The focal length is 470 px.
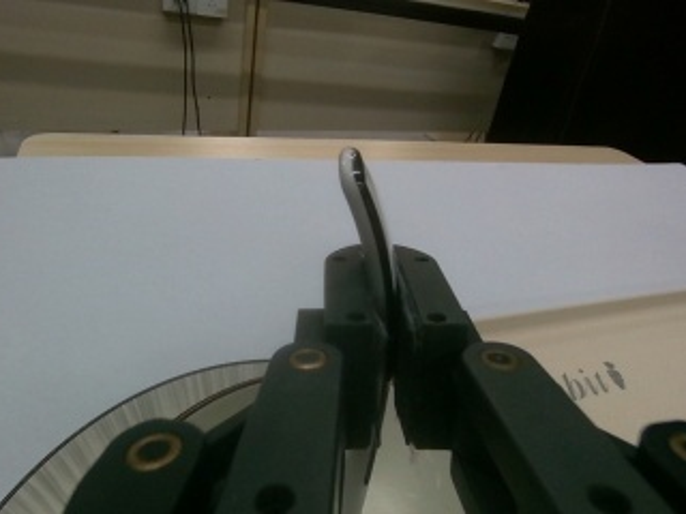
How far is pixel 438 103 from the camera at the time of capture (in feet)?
5.67

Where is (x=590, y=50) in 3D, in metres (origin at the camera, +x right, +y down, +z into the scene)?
(0.687, -0.575, 1.299)

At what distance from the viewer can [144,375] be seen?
215 mm

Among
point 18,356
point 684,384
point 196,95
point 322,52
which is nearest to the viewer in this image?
point 18,356

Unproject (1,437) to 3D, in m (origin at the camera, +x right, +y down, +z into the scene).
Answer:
(-0.136, 0.072, 0.180)

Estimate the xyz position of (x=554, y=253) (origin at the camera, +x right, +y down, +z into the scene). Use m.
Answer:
(0.171, -0.003, 0.380)

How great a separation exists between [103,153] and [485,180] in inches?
14.46

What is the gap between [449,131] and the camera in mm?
1824

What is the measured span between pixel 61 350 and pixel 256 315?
0.10m

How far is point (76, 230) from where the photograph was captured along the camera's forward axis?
29.0 cm

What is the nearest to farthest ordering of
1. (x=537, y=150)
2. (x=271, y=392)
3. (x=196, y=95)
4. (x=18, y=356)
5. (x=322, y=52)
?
(x=271, y=392)
(x=18, y=356)
(x=537, y=150)
(x=196, y=95)
(x=322, y=52)

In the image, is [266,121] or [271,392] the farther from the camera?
[266,121]

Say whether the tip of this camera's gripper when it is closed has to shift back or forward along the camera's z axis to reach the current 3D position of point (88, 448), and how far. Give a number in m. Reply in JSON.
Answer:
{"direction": "forward", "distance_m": 0.034}

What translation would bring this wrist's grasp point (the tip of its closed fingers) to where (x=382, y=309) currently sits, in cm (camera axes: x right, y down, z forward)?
(0.1, 0.3, -2.4)

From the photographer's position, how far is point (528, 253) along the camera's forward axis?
372mm

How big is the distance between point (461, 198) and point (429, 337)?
0.37m

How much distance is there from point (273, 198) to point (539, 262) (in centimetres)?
21.3

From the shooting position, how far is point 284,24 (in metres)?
1.38

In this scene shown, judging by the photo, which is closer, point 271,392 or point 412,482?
point 271,392

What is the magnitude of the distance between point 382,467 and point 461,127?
1.81m

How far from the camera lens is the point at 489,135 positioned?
4.811 ft

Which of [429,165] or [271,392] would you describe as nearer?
[271,392]

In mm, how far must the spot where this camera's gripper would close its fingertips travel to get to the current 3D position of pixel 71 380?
166

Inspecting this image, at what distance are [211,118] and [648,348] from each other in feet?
4.46

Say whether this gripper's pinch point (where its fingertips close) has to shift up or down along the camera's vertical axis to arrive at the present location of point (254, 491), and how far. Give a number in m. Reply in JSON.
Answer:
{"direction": "down", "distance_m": 0.017}

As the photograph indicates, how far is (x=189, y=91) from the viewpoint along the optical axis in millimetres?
1344

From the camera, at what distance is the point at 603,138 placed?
1.34 m
